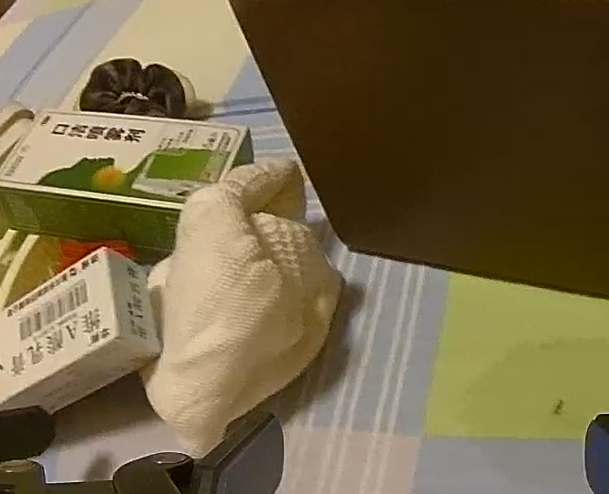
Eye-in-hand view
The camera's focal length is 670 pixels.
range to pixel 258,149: 34 cm
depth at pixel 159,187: 29 cm
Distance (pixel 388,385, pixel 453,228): 6 cm
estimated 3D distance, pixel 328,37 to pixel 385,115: 3 cm
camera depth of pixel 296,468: 22 cm
